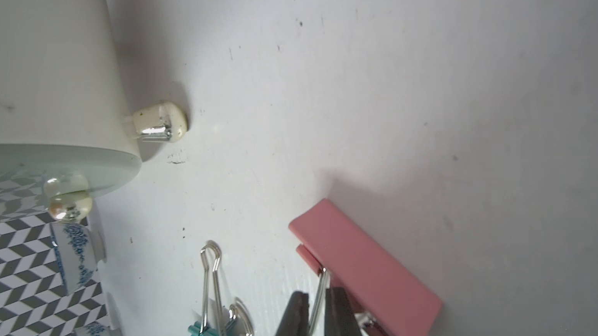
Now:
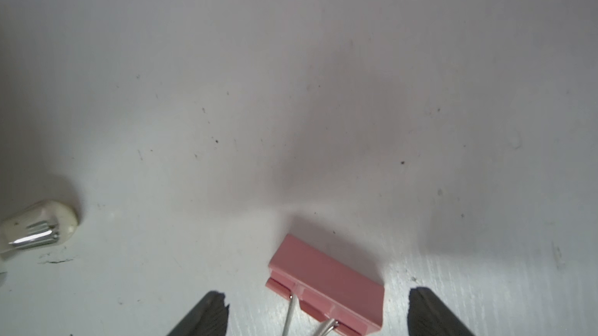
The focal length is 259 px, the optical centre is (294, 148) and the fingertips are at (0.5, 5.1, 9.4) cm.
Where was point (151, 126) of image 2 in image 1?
[240, 18]
